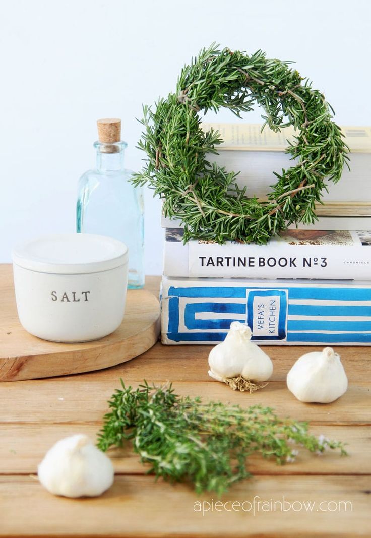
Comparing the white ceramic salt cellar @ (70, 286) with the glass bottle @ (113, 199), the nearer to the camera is the white ceramic salt cellar.
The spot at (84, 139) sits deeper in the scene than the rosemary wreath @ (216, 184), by 11.9 in.
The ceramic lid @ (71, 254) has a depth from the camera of 33.4 in.
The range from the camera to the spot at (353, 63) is 46.2 in.
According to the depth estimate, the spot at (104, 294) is 33.0 in from the camera.
